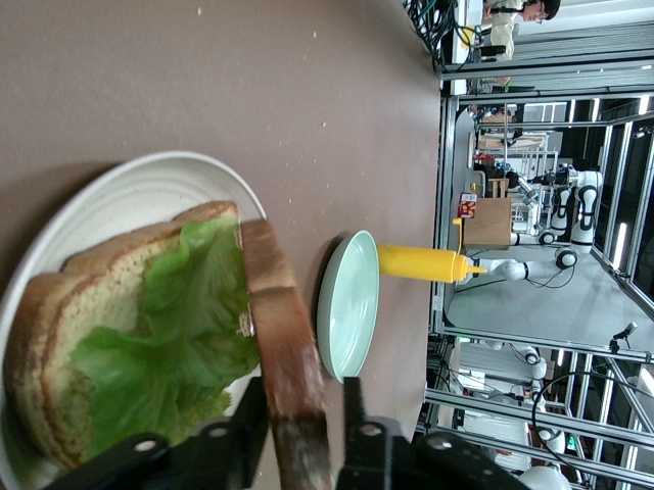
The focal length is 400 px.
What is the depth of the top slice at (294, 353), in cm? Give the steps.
True span: about 2.0 cm
Edge pixels: (260, 360), (316, 350)
Span in the image = sqrt((316 - 260)^2 + (360 - 350)^2) = 57 px
Distance from the camera = focal length * true span / span in the image = 400 * 2.0 / 57 = 14.0 cm
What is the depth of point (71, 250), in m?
0.178
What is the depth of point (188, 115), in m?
0.259
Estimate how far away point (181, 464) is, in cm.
10.7
